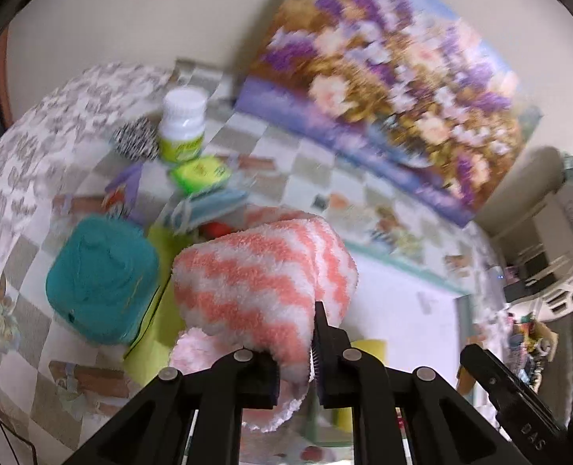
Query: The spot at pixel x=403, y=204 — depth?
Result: Approximately 16.9 inches.
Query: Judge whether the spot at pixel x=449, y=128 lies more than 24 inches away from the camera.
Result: No.
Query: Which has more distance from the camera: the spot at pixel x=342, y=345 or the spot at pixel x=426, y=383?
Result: That's the spot at pixel x=342, y=345.
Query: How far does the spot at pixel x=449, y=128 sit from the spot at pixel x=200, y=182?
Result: approx 17.8 inches
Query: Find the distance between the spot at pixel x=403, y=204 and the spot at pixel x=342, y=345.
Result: Around 16.4 inches, point to point.
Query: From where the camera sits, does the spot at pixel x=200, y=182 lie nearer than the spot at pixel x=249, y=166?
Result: Yes.
